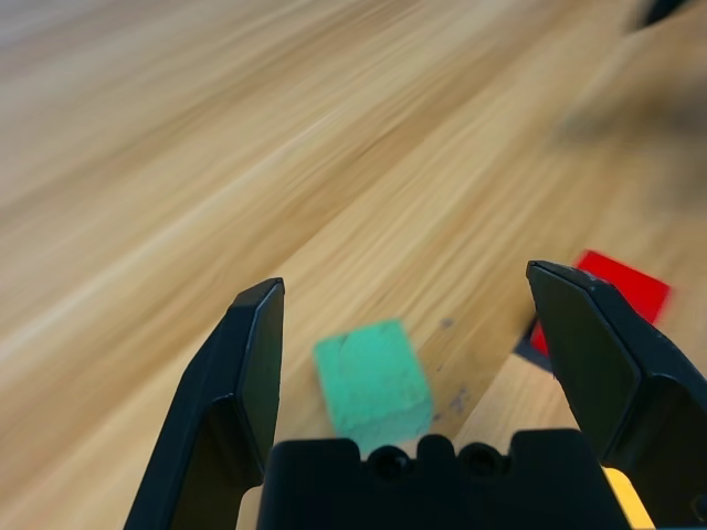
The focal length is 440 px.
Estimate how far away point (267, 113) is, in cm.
38.1
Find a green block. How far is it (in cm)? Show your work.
Pixel: (372, 379)
Edge pixels: (325, 402), (423, 371)
Span in pixels = sqrt((423 - 325)**2 + (402 - 371)**2) = 103 px
Physical span ~ 4.0 cm
Depth = focal length * physical span / span in pixels = 440 * 4.0 / 103 = 17.1 cm
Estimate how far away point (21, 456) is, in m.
0.203
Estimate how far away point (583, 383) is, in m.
0.093
